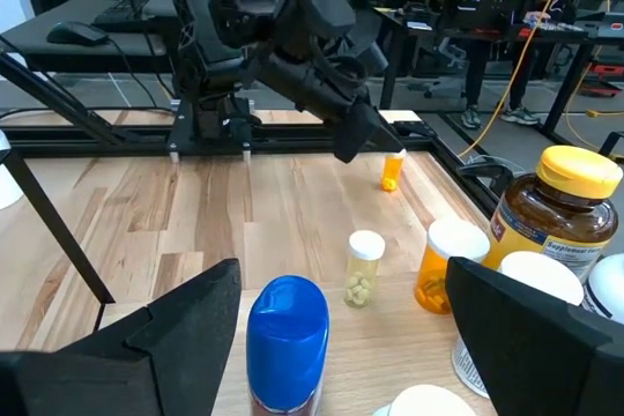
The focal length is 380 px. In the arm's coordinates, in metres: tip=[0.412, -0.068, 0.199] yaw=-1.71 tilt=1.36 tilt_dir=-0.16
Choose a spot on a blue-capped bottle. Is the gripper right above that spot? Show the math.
Blue-capped bottle: at (289, 335)
Where the gripper would land: below the picture
Offset right in the picture ≈ -0.016 m
Offset up in the picture ≈ 0.031 m
Picture right, in the arm's axes = (cos(yaw), sin(yaw)) = (cos(-1.71), sin(-1.71)) = (-0.139, -0.990)
Picture up, in the arm's axes = (-sin(yaw), cos(yaw)) = (0.990, -0.139)
Move = offset right × picture right + offset up × picture up = -0.016 × (-0.139, -0.990) + 0.031 × (0.990, -0.139) = (0.033, 0.012) m
New position = tip + move = (0.412, -0.068) + (0.033, 0.012) = (0.445, -0.056) m
Distance to move = √(0.033² + 0.012²) = 0.035 m
Lined up (within 0.02 m)? 0.035 ≥ 0.02, so no
